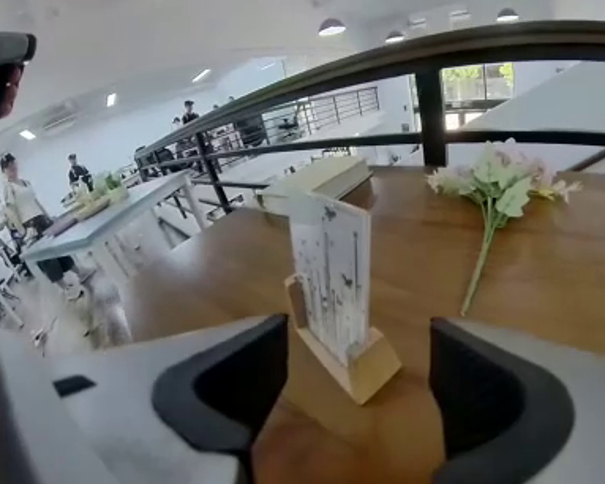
[request] Is pixel x=166, y=285 nearer the camera than the card stand at x=332, y=291, or is it the reverse?
[reply] card stand at x=332, y=291
[request] Is pixel x=416, y=279 nearer the camera than pixel x=270, y=274, or is it the reverse?
[reply] pixel x=416, y=279
[request] Is pixel x=529, y=239 nearer the camera than pixel x=345, y=230, or is it the reverse?
[reply] pixel x=345, y=230
[request] Tell me the distance from the camera to pixel x=221, y=187. Report lengths in inches.
[reply] 61.1
[request] Distance of pixel x=567, y=87 from the lens? Report lengths in inches.
[reply] 29.1
